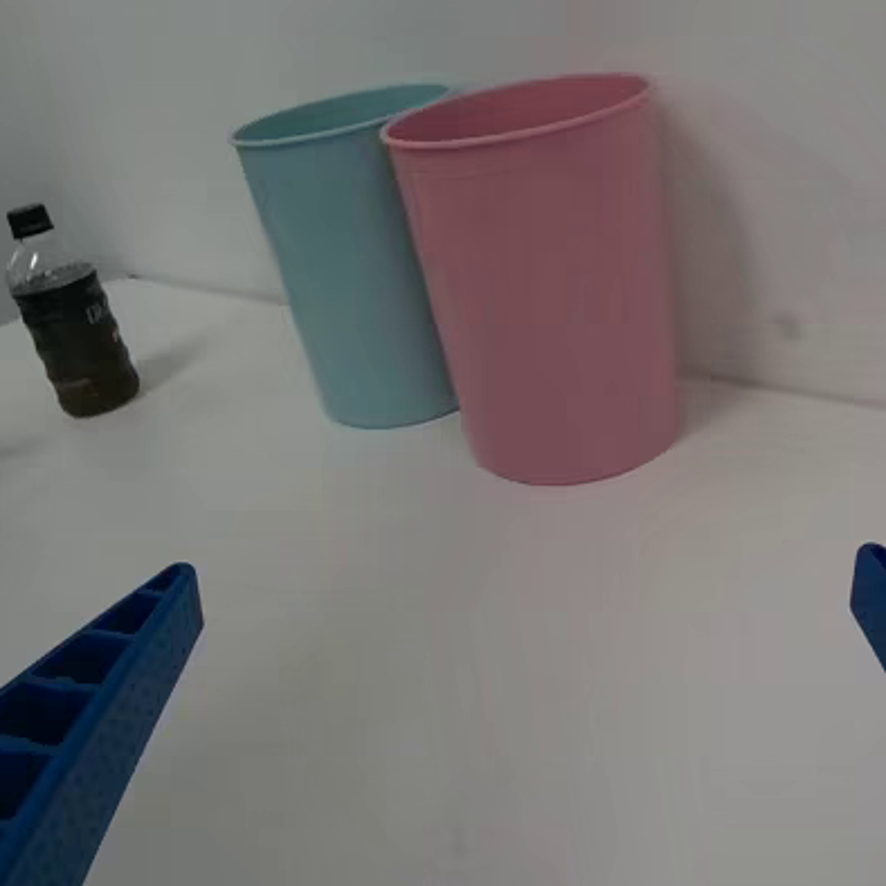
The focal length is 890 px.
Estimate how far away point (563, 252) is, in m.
0.48
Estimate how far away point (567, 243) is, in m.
0.48
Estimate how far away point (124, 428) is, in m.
0.74
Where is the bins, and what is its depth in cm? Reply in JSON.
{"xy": [338, 259], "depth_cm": 58.8}
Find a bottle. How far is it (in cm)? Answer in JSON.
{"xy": [59, 306], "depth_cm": 74.0}
